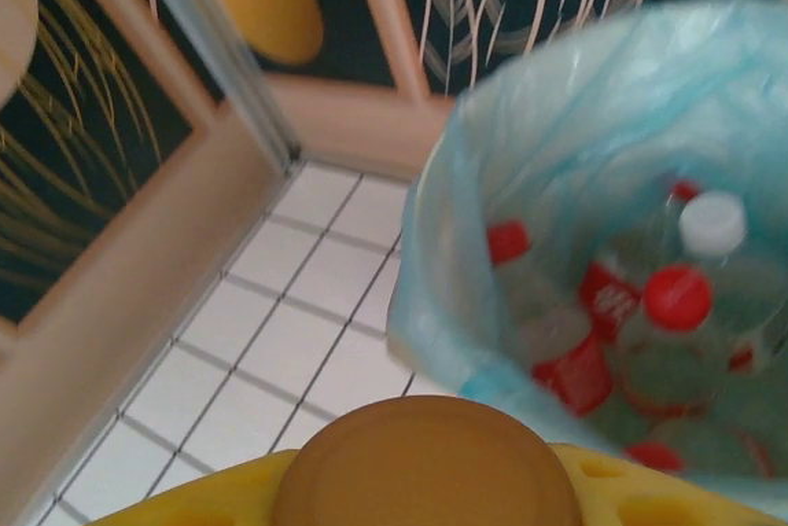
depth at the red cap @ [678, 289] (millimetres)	256
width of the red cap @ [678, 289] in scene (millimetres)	31
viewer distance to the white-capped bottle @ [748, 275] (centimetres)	33.2
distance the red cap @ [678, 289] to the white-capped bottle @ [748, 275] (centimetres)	11.1
